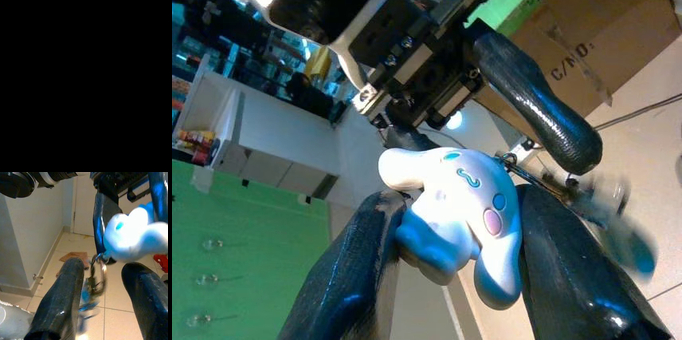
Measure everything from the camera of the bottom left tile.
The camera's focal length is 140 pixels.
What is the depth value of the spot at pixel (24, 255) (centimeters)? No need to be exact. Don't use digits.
Eighty-seven centimetres

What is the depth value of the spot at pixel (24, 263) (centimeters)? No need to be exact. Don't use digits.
Eighty-seven centimetres

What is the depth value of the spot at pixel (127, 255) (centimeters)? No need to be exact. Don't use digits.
Eight centimetres

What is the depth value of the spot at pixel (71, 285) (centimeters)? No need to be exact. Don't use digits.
Seven centimetres

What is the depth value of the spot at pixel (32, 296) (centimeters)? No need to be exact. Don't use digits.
One hundred three centimetres

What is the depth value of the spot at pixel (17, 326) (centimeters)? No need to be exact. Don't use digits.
Thirty-three centimetres

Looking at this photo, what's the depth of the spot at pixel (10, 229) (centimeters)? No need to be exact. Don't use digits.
Seventy-three centimetres

